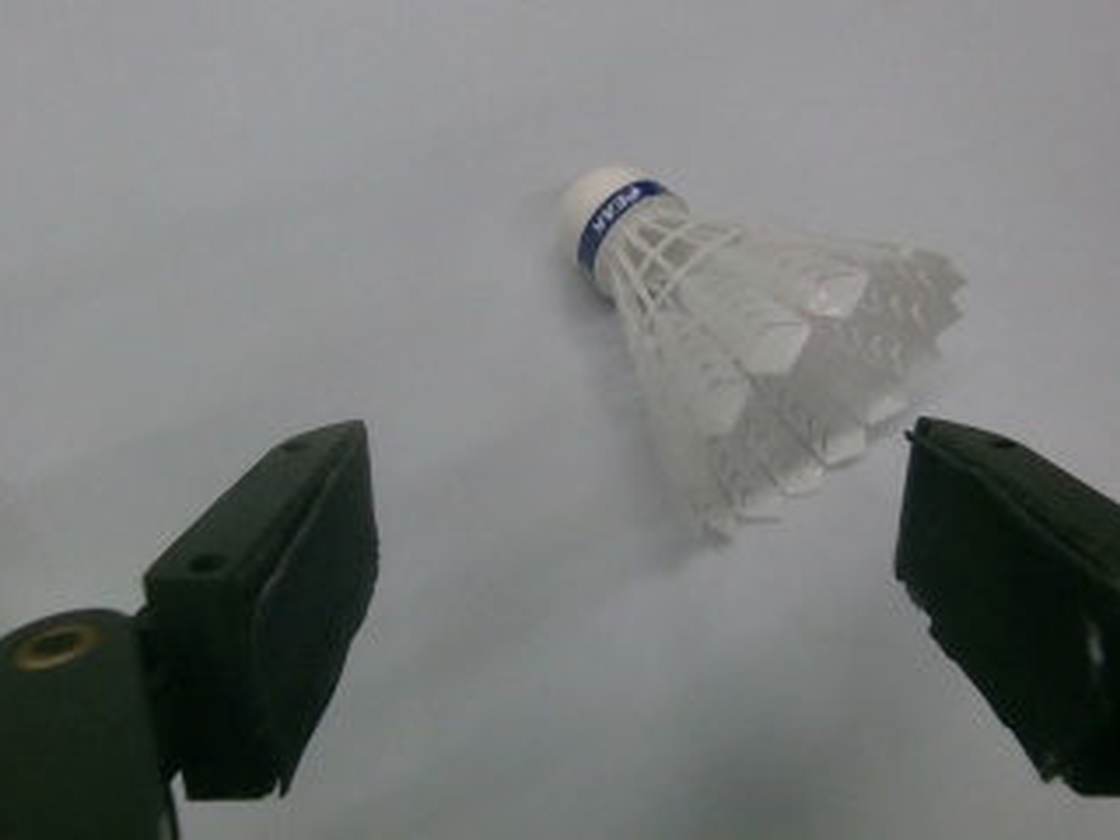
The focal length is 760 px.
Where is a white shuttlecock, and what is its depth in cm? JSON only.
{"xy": [750, 351], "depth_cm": 11.6}
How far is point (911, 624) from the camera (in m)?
0.154
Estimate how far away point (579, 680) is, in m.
0.142
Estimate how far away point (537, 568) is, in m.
0.150
